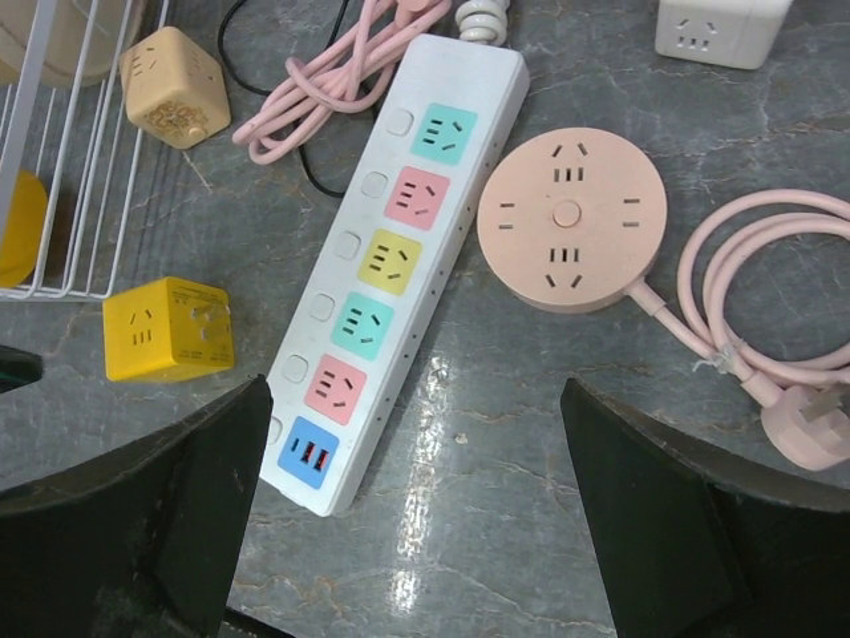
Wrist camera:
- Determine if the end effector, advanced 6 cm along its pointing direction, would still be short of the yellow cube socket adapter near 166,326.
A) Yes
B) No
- A) Yes
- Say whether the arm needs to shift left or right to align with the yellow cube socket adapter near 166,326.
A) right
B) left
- B) left
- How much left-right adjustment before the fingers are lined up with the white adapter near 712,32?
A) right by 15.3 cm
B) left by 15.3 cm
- A) right by 15.3 cm
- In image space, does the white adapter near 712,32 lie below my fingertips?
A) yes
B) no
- B) no
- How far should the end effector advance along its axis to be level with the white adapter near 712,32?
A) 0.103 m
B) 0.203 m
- B) 0.203 m
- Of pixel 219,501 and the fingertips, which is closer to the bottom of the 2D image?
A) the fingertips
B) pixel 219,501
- B) pixel 219,501
